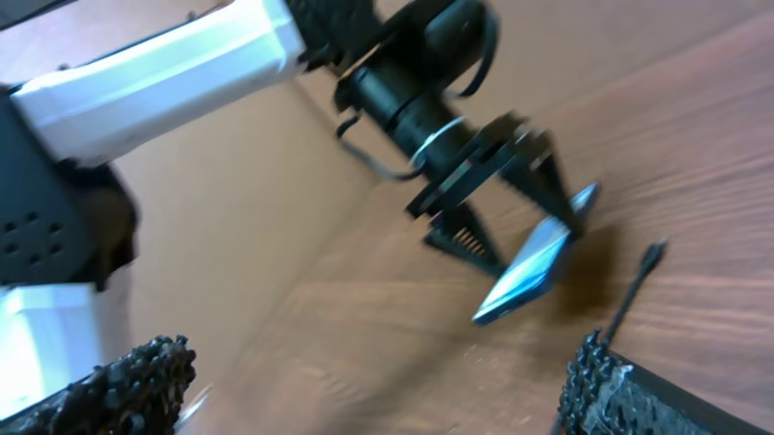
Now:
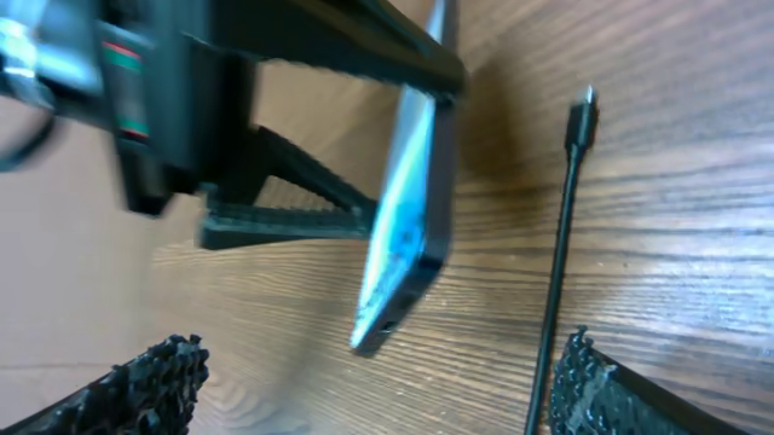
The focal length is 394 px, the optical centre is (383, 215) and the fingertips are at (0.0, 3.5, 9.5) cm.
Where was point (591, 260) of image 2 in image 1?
[637, 325]
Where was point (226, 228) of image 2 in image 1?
[442, 241]
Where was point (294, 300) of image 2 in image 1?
[416, 330]
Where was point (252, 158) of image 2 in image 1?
[457, 216]
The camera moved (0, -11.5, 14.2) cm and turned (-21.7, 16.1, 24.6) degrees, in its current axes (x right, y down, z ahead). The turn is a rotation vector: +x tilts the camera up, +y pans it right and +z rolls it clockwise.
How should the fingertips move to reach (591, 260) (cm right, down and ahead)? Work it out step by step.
Same point in image 1: (637, 325)
Lens distortion: small
Corrected for the turn = (637, 325) rotated by (21.7, -16.1, -24.6) degrees = (495, 92)
Parallax in y = 92 − 260 = -168 px
Pixels from centre = 92 − 215 = -123 px
Depth = (focal length × move down − pixels from centre × move ahead) ÷ parallax = (394 × (-11.5) − (-123) × 14.2) ÷ (-168) = (-4531 − (-1746.6)) ÷ (-168) = -2784.4 ÷ (-168) = 16.6 cm
Right of the camera = (x − centre x) × depth ÷ focal length = (591 − 383) × 16.6 ÷ 394 = 8.8 cm
Down from the camera = (y − centre y) × depth ÷ focal length = (260 − 215) × 16.6 ÷ 394 = 1.9 cm
Offset = (right, down, depth) − fingertips = (8.8, 1.9, 16.6) − (0.0, 3.5, 9.5) = (8.8, -1.6, 7.1) cm
Between the fingers? no
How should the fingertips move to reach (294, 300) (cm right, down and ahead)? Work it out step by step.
Same point in image 1: (416, 330)
Lens distortion: small
Corrected for the turn = (416, 330) rotated by (21.7, -16.1, -24.6) degrees = (319, 181)
Parallax in y = 181 − 300 = -119 px
Pixels from centre = 181 − 215 = -34 px
Depth = (focal length × move down − pixels from centre × move ahead) ÷ parallax = (394 × (-11.5) − (-34) × 14.2) ÷ (-119) = (-4531 − (-482.8)) ÷ (-119) = -4048.2 ÷ (-119) = 34.0 cm
Right of the camera = (x − centre x) × depth ÷ focal length = (294 − 383) × 34.0 ÷ 394 = -7.7 cm
Down from the camera = (y − centre y) × depth ÷ focal length = (300 − 215) × 34.0 ÷ 394 = 7.3 cm
Offset = (right, down, depth) − fingertips = (-7.7, 7.3, 34.0) − (0.0, 3.5, 9.5) = (-7.7, 3.8, 24.5) cm
Between the fingers? no
